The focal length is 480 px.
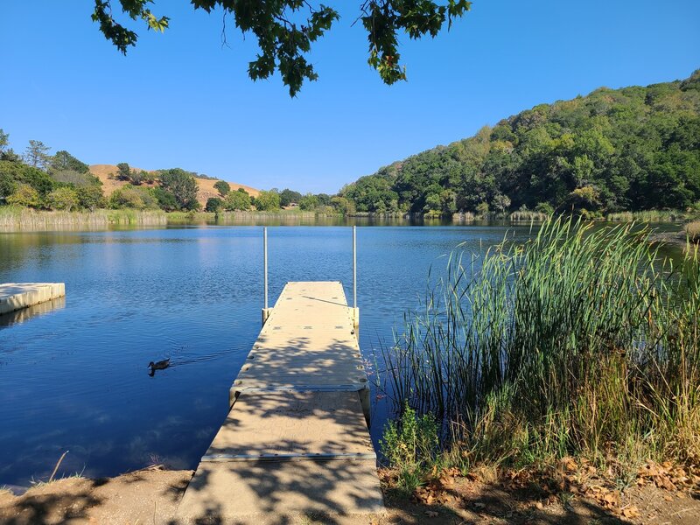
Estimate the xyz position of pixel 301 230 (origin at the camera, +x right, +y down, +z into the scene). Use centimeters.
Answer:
(-448, -294, 4425)

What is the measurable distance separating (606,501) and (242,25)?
13.1 feet

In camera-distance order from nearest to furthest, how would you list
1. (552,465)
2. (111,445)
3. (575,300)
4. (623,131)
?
(552,465) < (575,300) < (111,445) < (623,131)

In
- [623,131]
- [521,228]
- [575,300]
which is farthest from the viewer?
[623,131]

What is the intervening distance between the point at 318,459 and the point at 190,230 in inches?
1635

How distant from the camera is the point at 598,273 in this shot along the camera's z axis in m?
3.76

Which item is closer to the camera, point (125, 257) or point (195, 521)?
point (195, 521)

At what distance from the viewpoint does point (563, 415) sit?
3.34 m

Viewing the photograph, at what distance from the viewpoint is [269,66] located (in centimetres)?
436

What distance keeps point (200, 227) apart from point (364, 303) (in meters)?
40.6

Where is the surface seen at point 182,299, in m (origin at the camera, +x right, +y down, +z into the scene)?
(-4.03, 0.89, 11.55)

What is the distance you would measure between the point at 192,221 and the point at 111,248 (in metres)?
45.2

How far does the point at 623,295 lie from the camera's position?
3.70 m

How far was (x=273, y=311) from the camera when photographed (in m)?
8.20

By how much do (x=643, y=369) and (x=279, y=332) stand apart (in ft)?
14.8

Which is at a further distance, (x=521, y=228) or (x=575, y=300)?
(x=521, y=228)

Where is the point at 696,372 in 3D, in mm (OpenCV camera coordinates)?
(2302, 729, 3186)

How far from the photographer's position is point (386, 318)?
374 inches

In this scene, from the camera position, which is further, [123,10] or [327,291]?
[327,291]

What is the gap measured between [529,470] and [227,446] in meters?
2.00

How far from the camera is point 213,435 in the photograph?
464 centimetres

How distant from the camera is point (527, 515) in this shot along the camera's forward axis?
8.39 feet

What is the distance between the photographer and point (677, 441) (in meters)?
3.08
